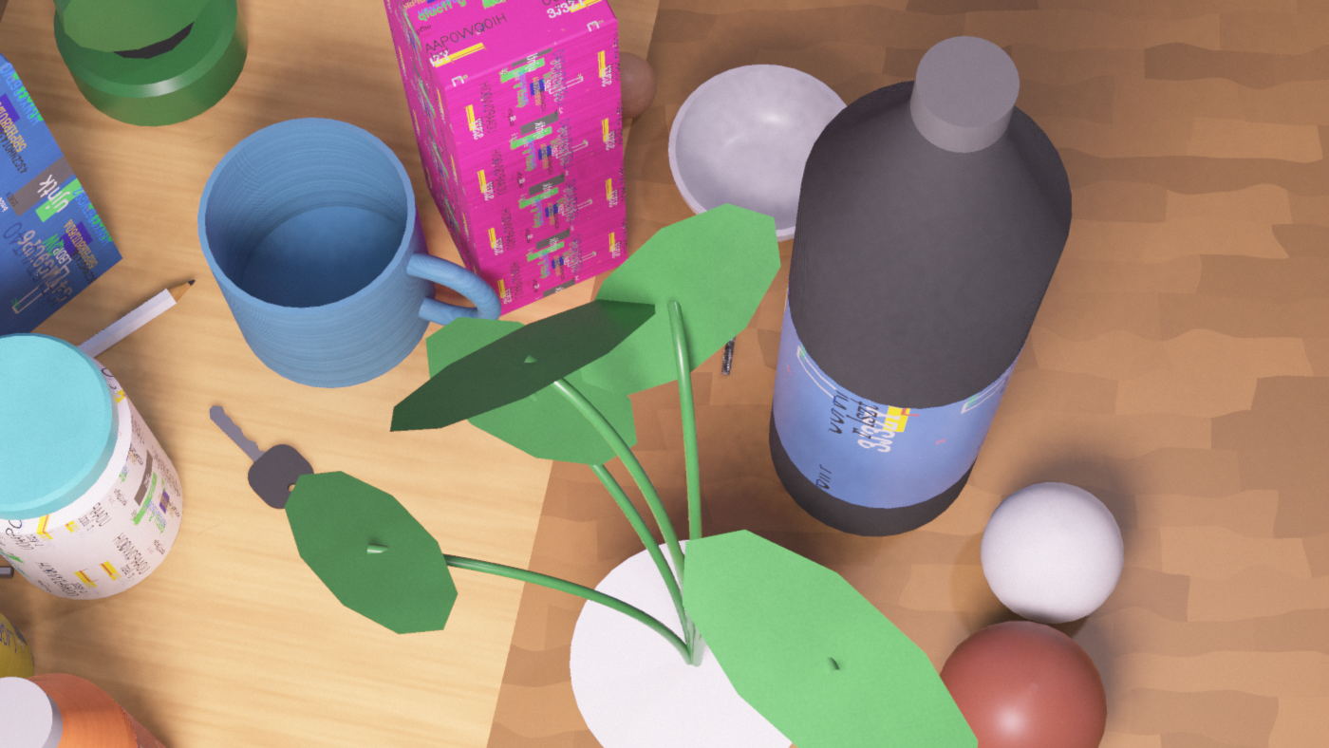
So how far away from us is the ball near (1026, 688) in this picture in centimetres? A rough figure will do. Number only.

81

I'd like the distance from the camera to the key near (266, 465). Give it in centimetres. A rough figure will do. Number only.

91

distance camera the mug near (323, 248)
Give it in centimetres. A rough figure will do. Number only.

94

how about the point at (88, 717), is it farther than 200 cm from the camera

no

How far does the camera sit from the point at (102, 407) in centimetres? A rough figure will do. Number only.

79

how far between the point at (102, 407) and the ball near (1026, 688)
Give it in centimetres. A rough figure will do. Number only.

36

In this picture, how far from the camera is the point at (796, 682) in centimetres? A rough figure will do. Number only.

50

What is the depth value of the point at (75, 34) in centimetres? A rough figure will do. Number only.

89

